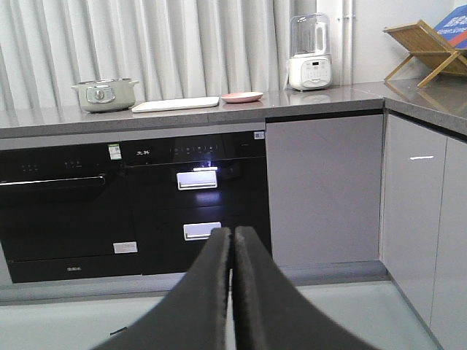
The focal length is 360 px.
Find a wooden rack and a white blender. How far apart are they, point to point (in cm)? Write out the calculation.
Wooden rack: pixel (427, 45), depth ≈ 161.7 cm
White blender: pixel (310, 52), depth ≈ 185.0 cm
Offset across the image ≈ 46.8 cm
Depth offset = 185.0 - 161.7 = 23.3 cm
Distance = √(offset across the image² + depth offset²) = √(46.8² + 23.3²) = 52.3 cm
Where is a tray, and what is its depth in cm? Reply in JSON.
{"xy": [176, 105], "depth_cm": 164.9}
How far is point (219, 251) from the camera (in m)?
0.10
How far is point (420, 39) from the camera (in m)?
1.61
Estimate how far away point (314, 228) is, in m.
1.59
